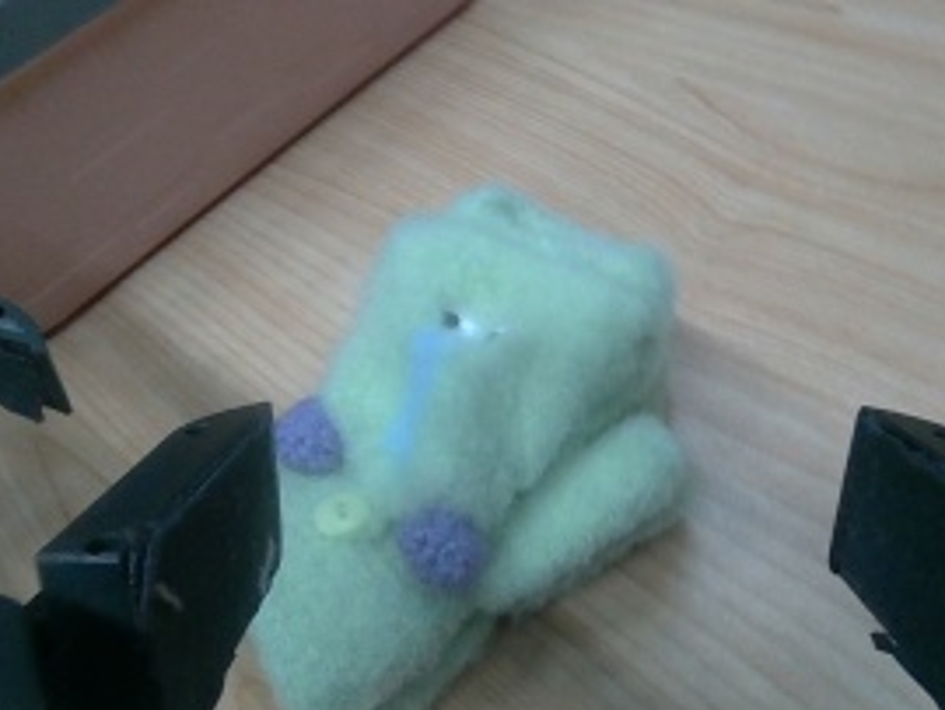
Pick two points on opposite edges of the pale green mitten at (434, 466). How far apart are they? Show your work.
Actual span ~ 7.2 cm
Edge pixels: (313, 395), (602, 566)
Apparent span = sqrt((602 - 313)**2 + (566 - 395)**2) = 336 px
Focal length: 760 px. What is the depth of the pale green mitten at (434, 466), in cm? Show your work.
Depth = focal length * actual span / apparent span = 760 * 7.2 / 336 = 16.3 cm
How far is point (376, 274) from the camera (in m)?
0.17
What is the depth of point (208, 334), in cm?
23.5
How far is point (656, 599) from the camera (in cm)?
16.5
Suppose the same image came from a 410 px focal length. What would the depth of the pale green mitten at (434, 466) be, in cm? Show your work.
Depth = focal length * actual span / apparent span = 410 * 7.2 / 336 = 8.8 cm
